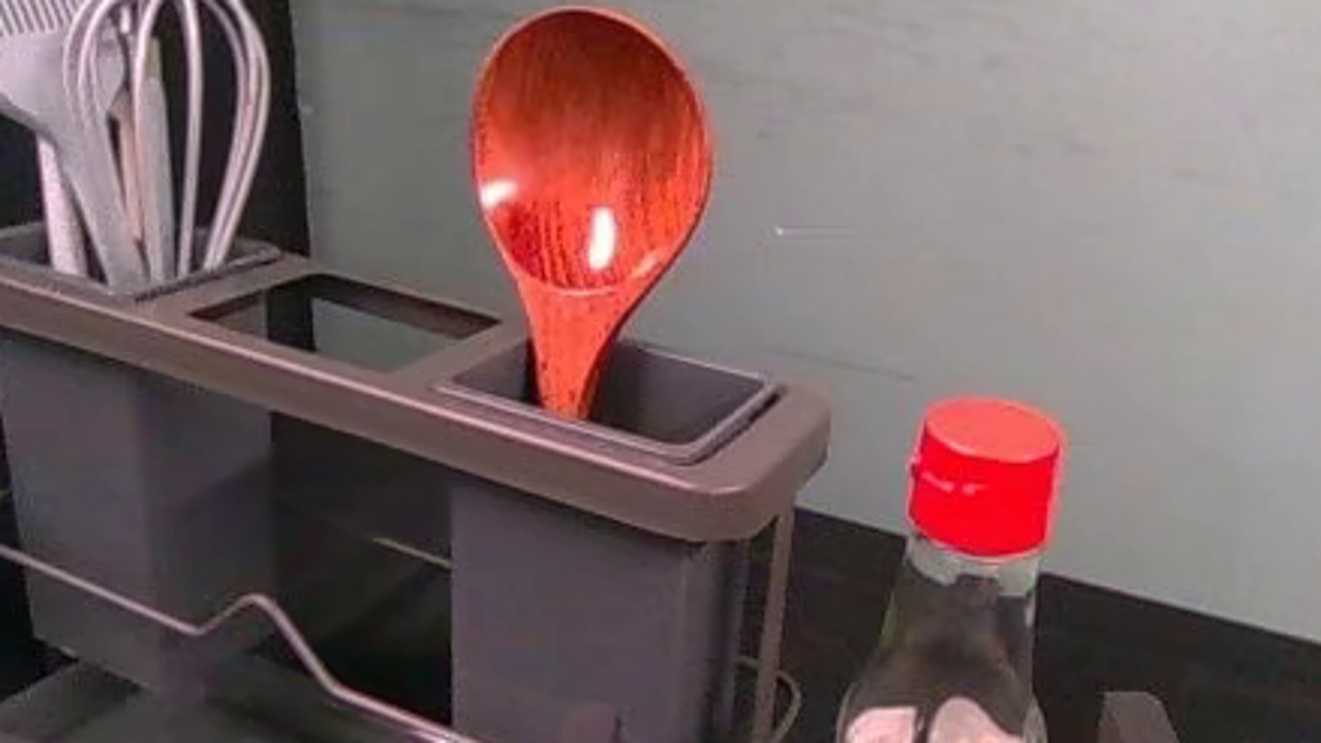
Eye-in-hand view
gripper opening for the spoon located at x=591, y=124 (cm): 5.2
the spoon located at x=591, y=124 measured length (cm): 9.2
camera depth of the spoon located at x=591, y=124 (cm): 28.2
